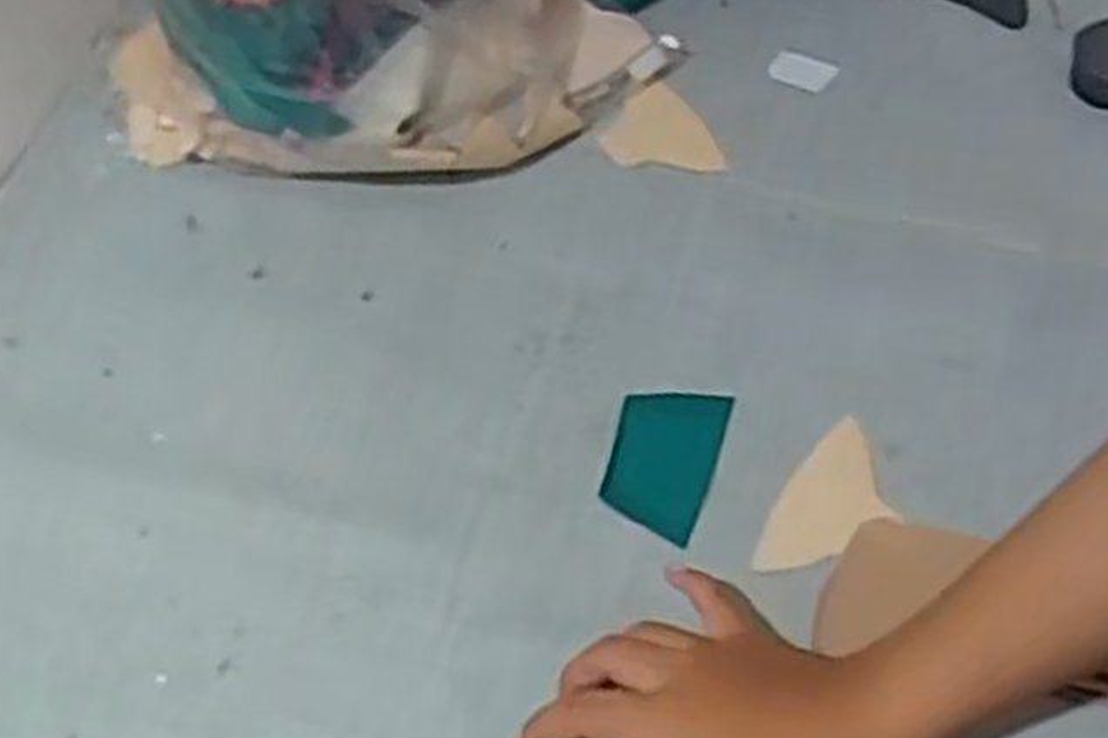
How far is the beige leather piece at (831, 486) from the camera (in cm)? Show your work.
Edge pixels: (752, 560), (876, 470)
Real size ≈ 7.4 cm
Apparent size = √((876 - 752)² + (560 - 470)²) = 153 px
Focal length ≈ 1350 px
Depth = focal length · real size / apparent size = 1350 · 7.4 / 153 = 65.3 cm
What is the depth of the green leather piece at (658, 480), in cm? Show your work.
Edge pixels: (719, 395), (677, 548)
Real size ≈ 7.9 cm
Apparent size = √((719 - 677)² + (548 - 395)²) = 159 px
Depth = focal length · real size / apparent size = 1350 · 7.9 / 159 = 67.1 cm
